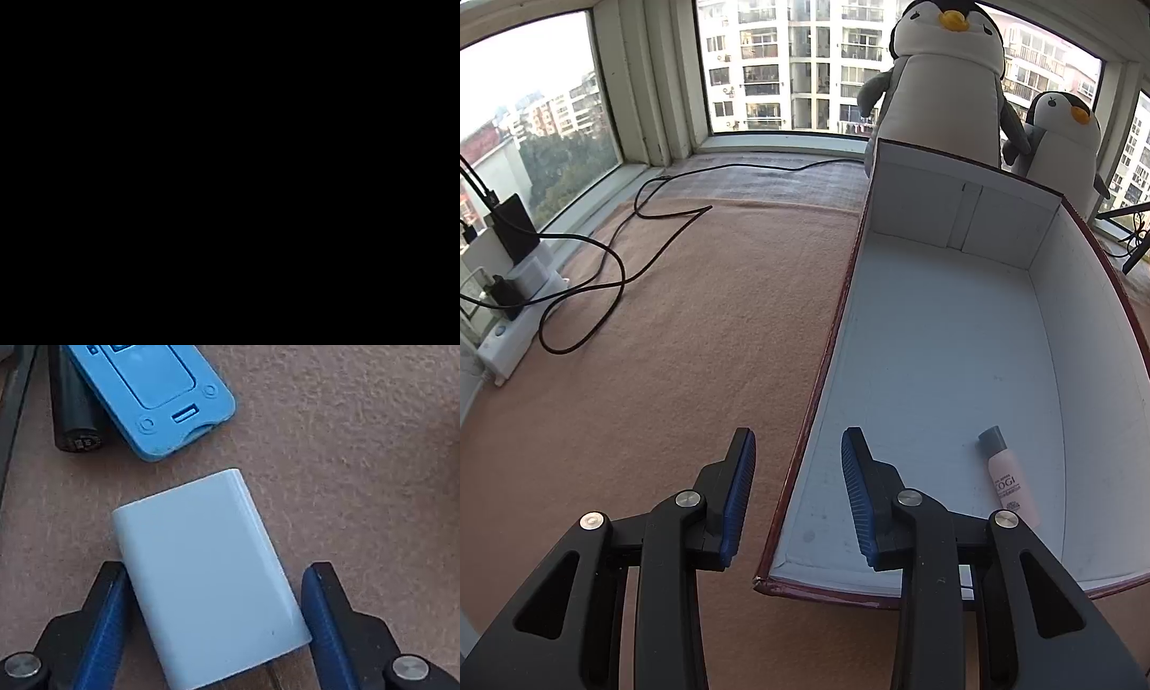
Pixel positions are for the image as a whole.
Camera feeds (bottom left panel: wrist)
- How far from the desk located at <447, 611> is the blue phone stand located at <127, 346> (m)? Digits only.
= 0.124
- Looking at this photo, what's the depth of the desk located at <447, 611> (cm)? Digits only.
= 12.7
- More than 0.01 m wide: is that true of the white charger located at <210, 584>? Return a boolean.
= true
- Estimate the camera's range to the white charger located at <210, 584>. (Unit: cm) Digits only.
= 10.7
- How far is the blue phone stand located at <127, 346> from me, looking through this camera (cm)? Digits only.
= 13.7
